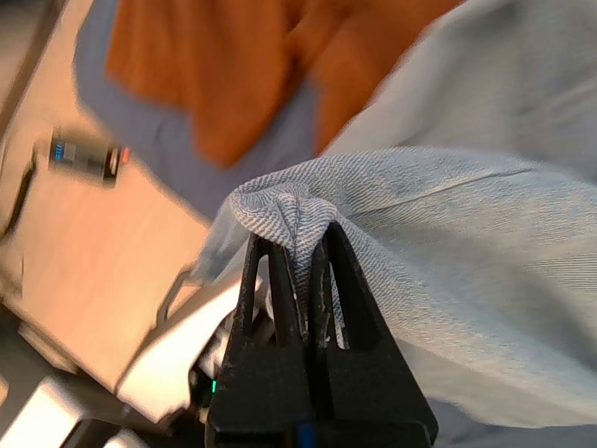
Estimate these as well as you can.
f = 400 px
the spot at pixel (58, 182) distance from viewpoint - 1.32m
farthest of the spot at pixel (25, 420) and the spot at pixel (140, 259) - The spot at pixel (140, 259)
distance camera to the spot at pixel (219, 300) - 0.81m
viewer distance to the spot at pixel (93, 279) - 1.30m
the spot at pixel (25, 420) distance from the spot at pixel (93, 279) - 1.04m
the spot at pixel (68, 216) range from camera - 1.32m
